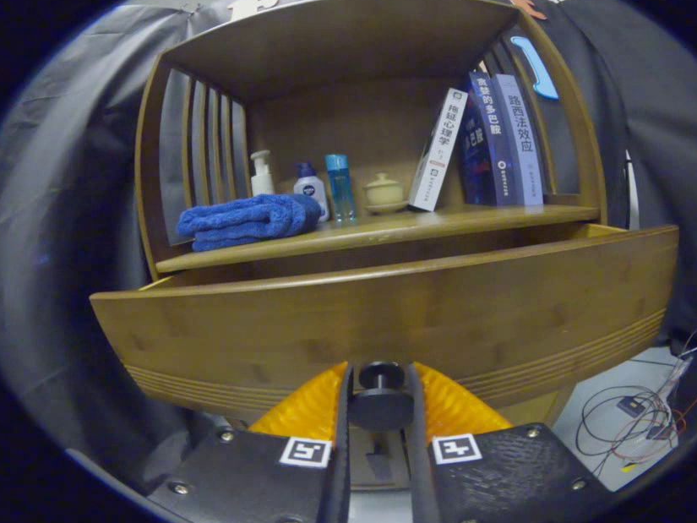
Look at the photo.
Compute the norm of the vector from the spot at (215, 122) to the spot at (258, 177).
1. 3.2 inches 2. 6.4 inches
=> 2.
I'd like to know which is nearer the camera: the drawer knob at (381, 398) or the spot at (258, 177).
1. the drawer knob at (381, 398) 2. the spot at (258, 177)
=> 1.
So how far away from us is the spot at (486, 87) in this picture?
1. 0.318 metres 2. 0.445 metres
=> 1.
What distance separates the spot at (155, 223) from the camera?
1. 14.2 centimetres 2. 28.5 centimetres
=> 2.
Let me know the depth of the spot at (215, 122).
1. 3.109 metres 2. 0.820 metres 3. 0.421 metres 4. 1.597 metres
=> 3.
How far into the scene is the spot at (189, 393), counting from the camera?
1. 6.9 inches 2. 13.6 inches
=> 1.
